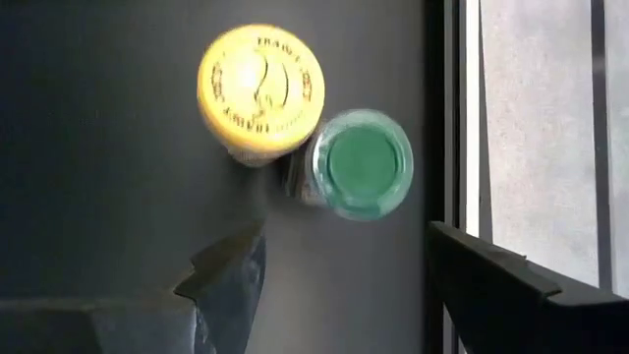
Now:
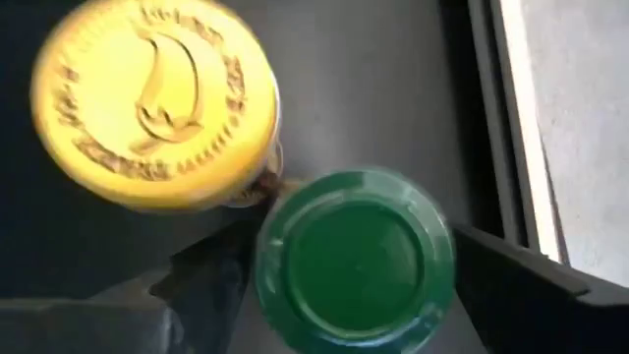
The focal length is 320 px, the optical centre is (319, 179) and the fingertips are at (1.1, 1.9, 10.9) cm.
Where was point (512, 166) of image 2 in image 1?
[456, 163]
